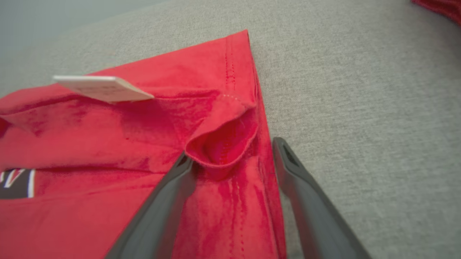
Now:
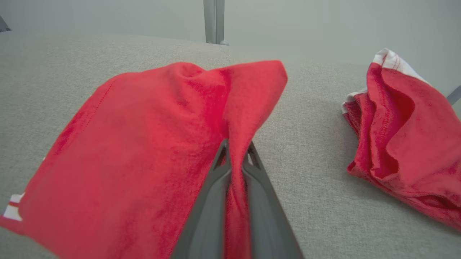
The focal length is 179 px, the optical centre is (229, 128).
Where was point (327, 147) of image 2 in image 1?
[418, 40]
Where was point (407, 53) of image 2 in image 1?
out of view
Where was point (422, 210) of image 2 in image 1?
out of view
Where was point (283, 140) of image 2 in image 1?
[348, 50]
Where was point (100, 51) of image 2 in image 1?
[69, 42]
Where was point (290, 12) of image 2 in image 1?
out of view
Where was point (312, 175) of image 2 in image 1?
[420, 83]
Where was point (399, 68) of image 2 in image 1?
out of view
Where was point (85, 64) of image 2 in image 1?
[54, 59]
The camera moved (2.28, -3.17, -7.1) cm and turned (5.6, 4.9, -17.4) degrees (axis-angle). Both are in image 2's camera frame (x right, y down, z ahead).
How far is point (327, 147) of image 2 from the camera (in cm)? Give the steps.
Match in image 1: (418, 40)
Lens distortion: too large to triangulate
Estimated depth ≈ 20.8 cm
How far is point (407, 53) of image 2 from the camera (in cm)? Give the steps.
Match in image 1: out of view, so can't triangulate
Estimated depth ≈ 59.3 cm
